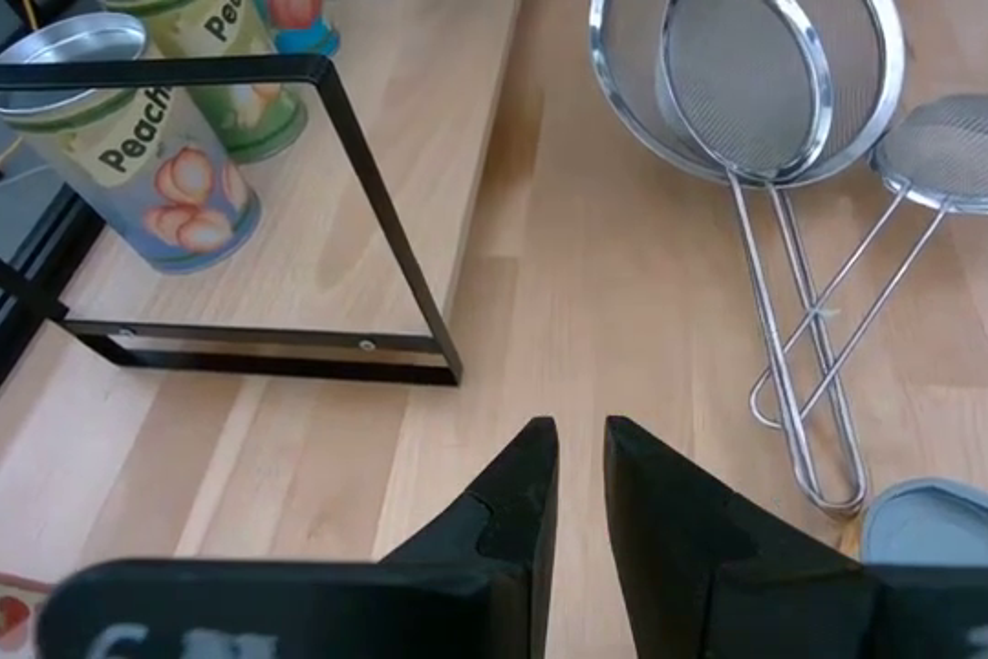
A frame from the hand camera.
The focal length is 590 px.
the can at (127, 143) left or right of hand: left
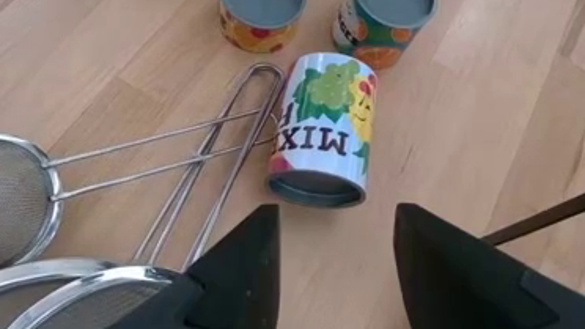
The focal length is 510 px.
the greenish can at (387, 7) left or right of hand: right
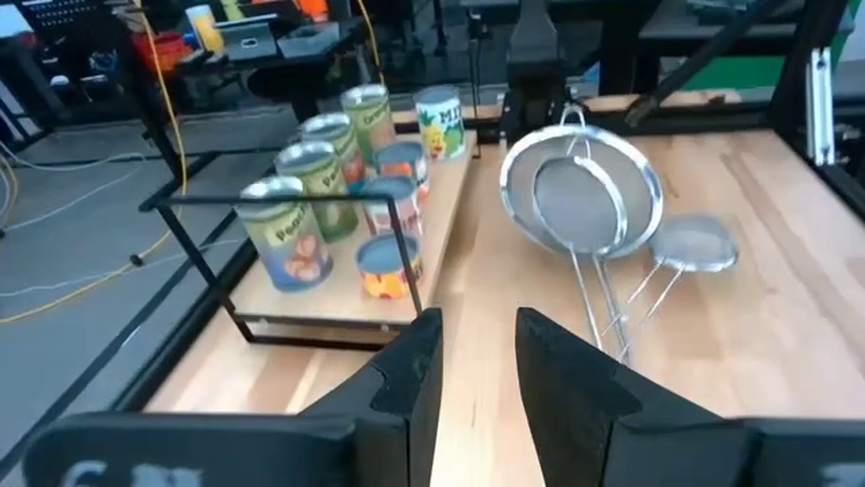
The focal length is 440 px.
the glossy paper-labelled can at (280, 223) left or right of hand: left
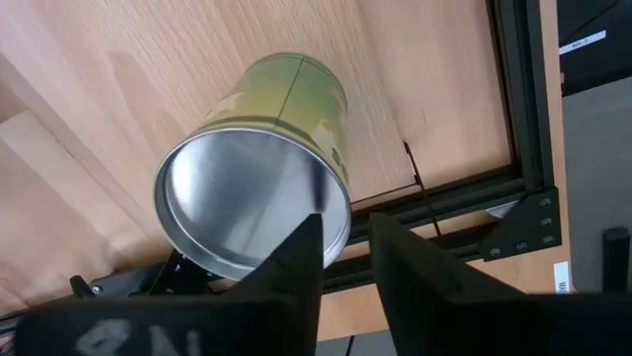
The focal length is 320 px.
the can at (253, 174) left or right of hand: left
